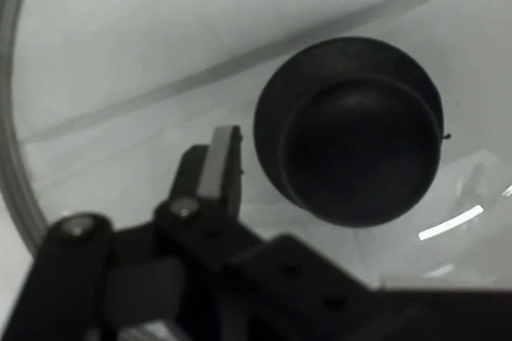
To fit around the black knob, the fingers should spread 5.9 centimeters.
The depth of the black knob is 17.0 centimeters.
